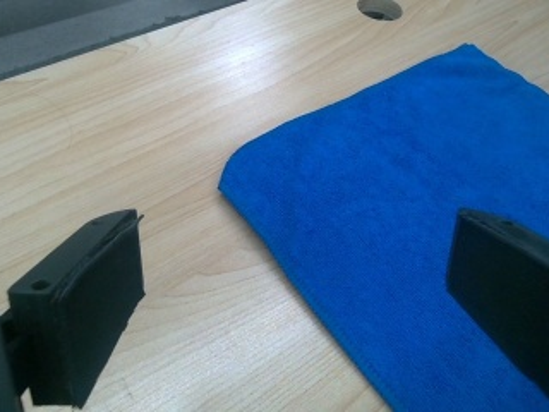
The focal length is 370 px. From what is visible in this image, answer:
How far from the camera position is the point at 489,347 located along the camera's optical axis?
20.7 cm

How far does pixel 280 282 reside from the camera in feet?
0.721

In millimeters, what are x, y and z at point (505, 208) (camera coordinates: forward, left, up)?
(267, -160, -2)

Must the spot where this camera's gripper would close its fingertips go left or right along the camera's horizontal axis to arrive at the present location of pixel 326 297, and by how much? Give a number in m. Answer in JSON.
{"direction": "right", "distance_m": 0.026}

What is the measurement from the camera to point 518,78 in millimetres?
347

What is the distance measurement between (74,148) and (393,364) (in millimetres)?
249

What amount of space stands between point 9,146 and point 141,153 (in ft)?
0.310

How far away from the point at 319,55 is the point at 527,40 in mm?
226

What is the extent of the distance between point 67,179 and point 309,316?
0.599 ft

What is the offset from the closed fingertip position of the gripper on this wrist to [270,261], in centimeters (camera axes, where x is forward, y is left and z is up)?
(11.3, 0.6, -2.6)

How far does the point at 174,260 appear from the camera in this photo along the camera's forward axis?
8.68 inches

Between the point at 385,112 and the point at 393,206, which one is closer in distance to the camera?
the point at 393,206

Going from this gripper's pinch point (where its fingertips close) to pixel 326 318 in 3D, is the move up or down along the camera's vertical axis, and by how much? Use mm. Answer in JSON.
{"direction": "down", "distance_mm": 55}

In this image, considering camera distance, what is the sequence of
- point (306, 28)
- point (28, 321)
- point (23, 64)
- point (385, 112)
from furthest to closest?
point (23, 64) → point (306, 28) → point (385, 112) → point (28, 321)

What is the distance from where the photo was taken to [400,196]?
0.852 ft

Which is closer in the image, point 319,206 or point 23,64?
point 319,206

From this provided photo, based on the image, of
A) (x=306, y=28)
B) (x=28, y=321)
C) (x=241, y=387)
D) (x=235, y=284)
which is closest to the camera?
(x=28, y=321)

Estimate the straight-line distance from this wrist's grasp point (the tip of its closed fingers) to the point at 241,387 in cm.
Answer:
11.3

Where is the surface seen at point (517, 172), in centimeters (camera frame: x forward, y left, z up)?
(28.6, -18.1, 2.5)

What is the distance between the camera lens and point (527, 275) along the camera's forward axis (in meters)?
0.075

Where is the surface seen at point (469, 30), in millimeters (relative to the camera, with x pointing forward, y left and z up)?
(398, -203, 184)

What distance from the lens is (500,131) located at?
31.0 centimetres

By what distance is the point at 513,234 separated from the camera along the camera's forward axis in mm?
83

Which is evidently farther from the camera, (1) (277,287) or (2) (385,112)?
(2) (385,112)

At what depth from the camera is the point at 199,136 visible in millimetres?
278

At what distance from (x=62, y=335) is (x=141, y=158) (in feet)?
0.707
